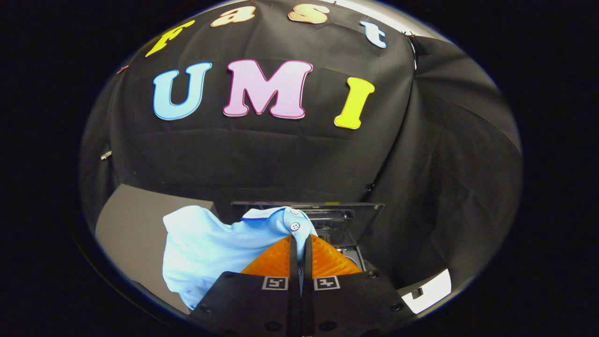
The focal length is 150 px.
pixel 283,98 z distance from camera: 559 mm
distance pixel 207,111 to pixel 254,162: 358 mm
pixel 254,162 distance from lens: 707 mm
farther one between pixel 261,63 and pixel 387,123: pixel 387,123
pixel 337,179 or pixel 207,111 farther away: pixel 337,179
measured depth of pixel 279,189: 831 mm
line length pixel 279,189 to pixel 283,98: 530 mm
